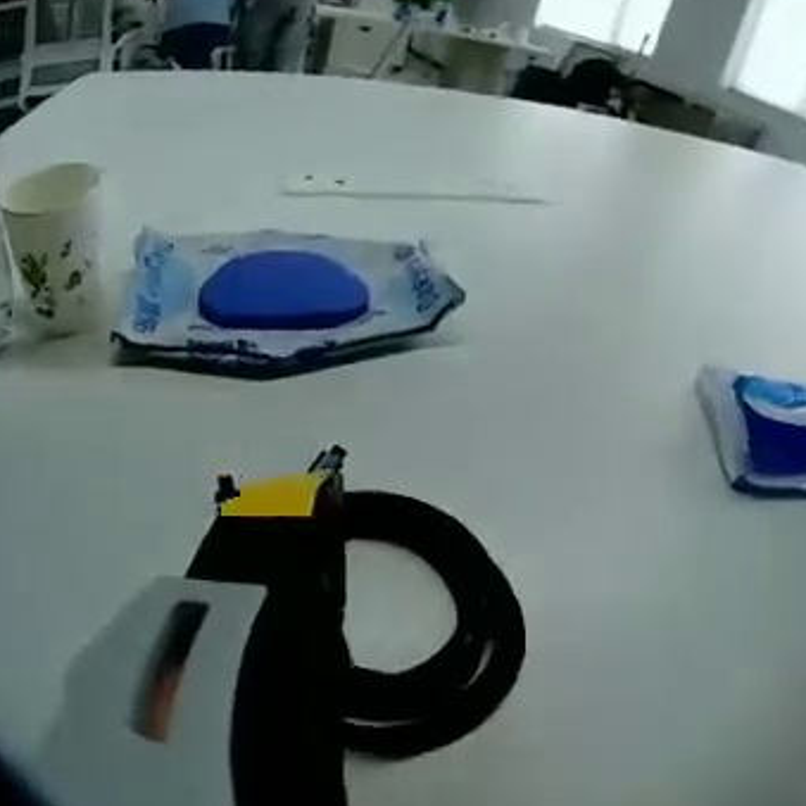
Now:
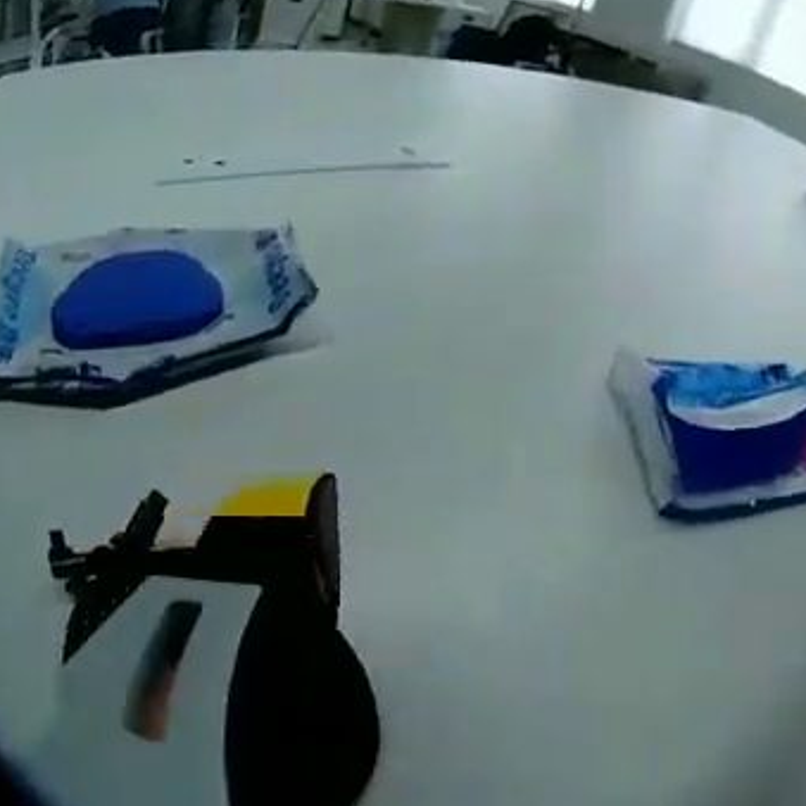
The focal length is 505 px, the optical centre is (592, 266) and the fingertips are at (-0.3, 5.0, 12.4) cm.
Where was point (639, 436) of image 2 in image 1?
[720, 434]
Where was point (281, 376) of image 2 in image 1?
[426, 367]
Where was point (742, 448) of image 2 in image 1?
[803, 443]
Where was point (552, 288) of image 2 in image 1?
[642, 313]
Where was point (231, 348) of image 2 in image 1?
[384, 338]
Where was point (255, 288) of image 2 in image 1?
[401, 292]
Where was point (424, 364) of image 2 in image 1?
[547, 366]
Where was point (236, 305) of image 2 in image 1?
[385, 303]
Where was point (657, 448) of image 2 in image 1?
[735, 440]
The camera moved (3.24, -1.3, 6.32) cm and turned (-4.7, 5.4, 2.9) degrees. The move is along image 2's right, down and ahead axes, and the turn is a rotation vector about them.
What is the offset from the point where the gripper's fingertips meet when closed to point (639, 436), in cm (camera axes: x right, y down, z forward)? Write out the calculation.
Same point in image 1: (720, 434)
Lens distortion: small
Corrected for the turn = (720, 434) rotated by (4.7, -5.4, -2.9) degrees = (675, 381)
Parallax in y = 381 − 436 = -55 px
Pixels from centre = 381 − 266 = 115 px
Depth = (focal length × move down − pixels from centre × move ahead) ÷ parallax = (505 × (-1.3) − 115 × 6.32) ÷ (-55) = (-656.5 − 726.8) ÷ (-55) = -1383.3 ÷ (-55) = 25.2 cm
Right of the camera ≈ 2.5 cm
Down from the camera ≈ 8.8 cm
Offset = (right, down, depth) − fingertips = (2.5, 8.8, 25.2) − (-0.3, 5.0, 12.4) = (2.8, 3.8, 12.8) cm
Would closing now pinch that exact spot? no
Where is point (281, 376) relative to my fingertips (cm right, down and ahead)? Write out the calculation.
Same point in image 1: (426, 367)
Lens distortion: too large to triangulate
Depth by eye ≈ 20.7 cm
Right of the camera ≈ -15.1 cm
Down from the camera ≈ 5.4 cm
Offset = (right, down, depth) − fingertips = (-15.1, 5.4, 20.7) − (-0.3, 5.0, 12.4) = (-14.8, 0.4, 8.3) cm
Would closing now pinch that exact spot? no
